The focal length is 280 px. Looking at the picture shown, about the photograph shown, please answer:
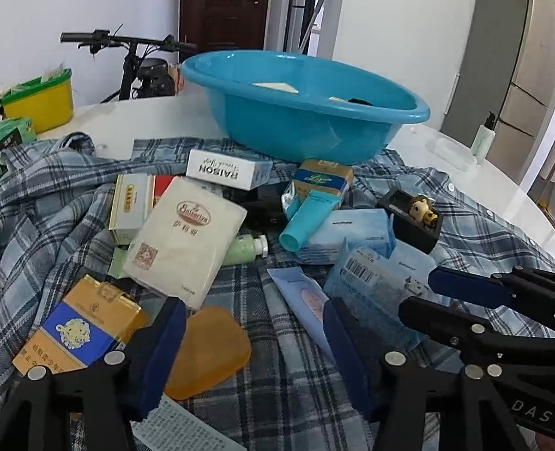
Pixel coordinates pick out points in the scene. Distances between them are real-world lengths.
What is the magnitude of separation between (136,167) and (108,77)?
1.489 metres

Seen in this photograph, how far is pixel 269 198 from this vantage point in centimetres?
23.1

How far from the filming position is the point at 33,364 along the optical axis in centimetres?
10.3

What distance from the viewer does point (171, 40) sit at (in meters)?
0.767

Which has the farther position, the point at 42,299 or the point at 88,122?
the point at 88,122

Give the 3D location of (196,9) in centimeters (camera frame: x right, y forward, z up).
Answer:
(-103.2, 294.4, 298.8)

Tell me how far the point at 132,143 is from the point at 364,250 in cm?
32.1

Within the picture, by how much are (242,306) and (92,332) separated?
102mm

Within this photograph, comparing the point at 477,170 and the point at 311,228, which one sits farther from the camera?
the point at 477,170

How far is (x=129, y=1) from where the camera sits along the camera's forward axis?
1.240 meters

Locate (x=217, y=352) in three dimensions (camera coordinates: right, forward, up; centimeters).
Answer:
(-3.3, 14.5, -7.1)

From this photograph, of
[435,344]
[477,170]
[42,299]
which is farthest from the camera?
[477,170]

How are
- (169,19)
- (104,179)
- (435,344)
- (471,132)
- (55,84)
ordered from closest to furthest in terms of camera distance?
(435,344), (104,179), (55,84), (471,132), (169,19)

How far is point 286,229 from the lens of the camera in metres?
0.201

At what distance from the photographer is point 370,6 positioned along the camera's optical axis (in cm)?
116.4

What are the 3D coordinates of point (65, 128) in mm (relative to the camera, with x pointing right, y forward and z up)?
(-358, 363, 169)

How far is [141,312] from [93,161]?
0.186 meters

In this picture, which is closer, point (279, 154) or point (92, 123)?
point (279, 154)

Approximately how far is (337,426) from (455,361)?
10.6 cm

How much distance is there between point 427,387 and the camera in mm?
64

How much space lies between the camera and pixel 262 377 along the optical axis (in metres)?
0.151

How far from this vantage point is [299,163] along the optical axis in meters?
0.329

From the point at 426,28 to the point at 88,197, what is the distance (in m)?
1.918
